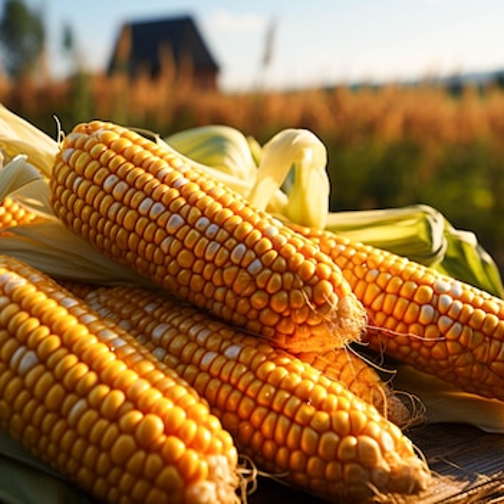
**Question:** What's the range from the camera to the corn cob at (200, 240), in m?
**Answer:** I'd estimate 0.460 m.

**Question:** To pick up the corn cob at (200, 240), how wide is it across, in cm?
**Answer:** That'd be about 5.2 cm.

